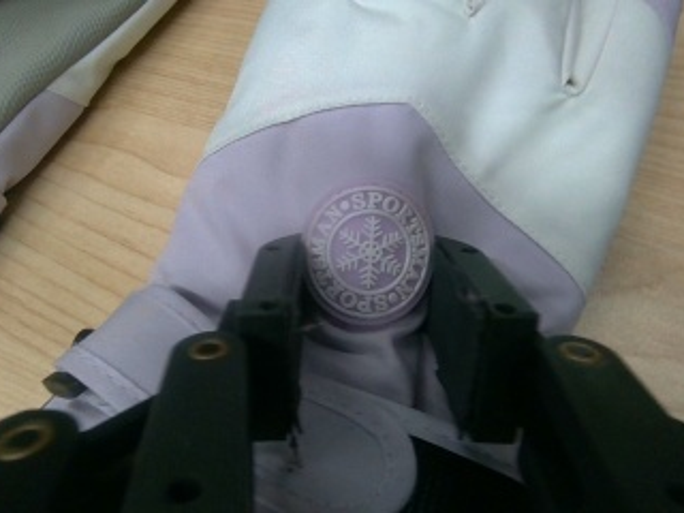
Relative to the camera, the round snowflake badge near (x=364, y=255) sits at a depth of 4 in.
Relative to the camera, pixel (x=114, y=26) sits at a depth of 6 in.
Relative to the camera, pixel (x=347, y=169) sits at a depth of 4 in.
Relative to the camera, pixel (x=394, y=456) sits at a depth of 3 in.
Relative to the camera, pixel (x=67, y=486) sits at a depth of 2 in.
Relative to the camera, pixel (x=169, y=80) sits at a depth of 7 in.
